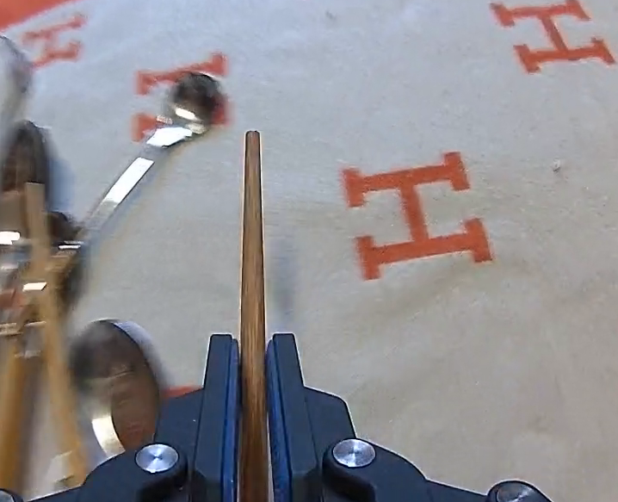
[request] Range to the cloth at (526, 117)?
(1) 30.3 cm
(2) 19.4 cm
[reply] 2
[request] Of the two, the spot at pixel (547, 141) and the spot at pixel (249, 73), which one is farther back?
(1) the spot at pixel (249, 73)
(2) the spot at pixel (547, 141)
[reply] 1
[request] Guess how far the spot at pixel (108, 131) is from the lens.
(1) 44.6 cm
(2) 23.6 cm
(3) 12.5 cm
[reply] 2
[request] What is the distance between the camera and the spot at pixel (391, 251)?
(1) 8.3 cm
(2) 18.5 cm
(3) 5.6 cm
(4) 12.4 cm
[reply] 2
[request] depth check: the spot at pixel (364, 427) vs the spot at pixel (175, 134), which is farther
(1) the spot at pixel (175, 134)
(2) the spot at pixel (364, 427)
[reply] 1
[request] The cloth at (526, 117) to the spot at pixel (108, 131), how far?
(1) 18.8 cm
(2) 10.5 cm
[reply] 1
